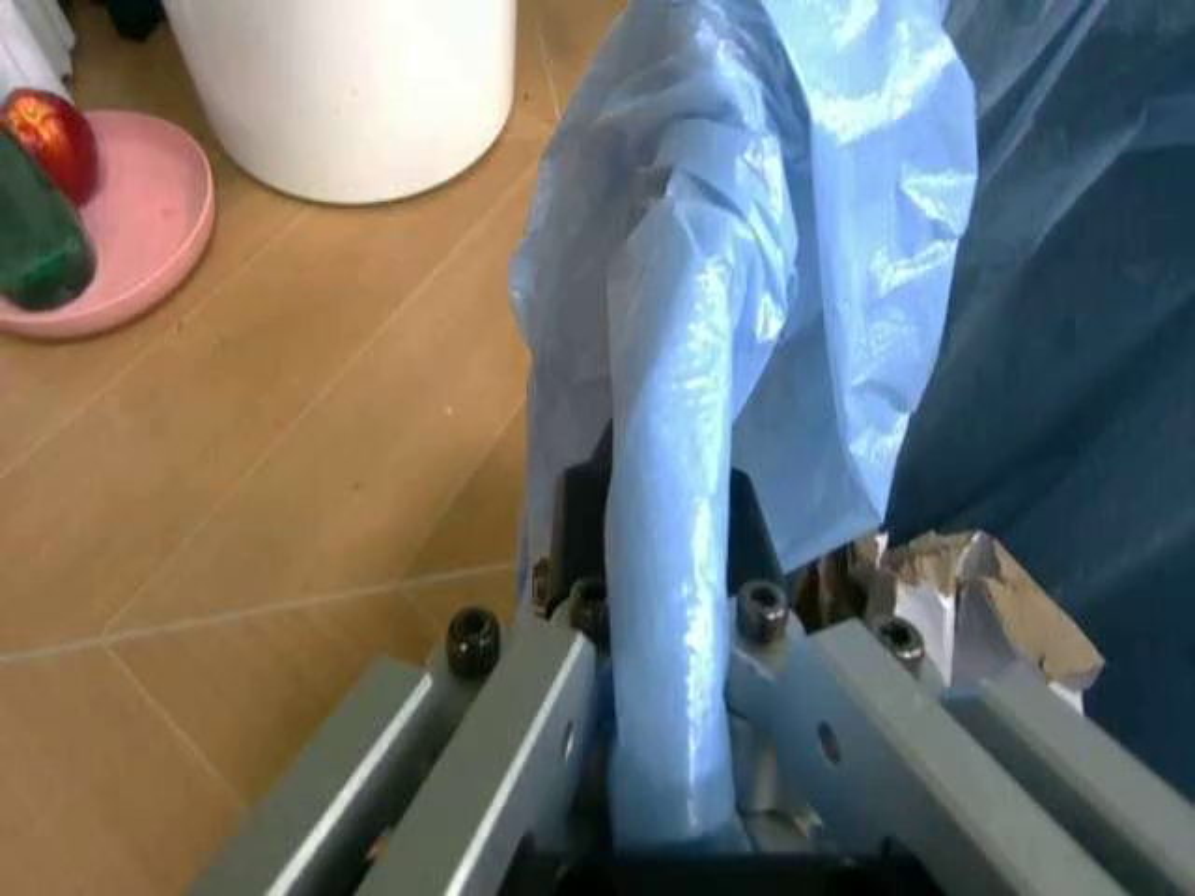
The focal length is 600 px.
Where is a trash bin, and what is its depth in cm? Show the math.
Position in the image: (366, 101)
Endpoints: (202, 101), (510, 101)
Size in the image = 510 - 202 = 308 px
Actual size: about 30.1 cm
Depth = focal length * actual size / size in the image = 600 * 30.1 / 308 = 58.6 cm
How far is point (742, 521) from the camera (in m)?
0.115
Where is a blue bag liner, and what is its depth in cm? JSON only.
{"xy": [732, 269], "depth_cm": 9.7}
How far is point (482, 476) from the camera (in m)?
0.500
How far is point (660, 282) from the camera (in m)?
0.095
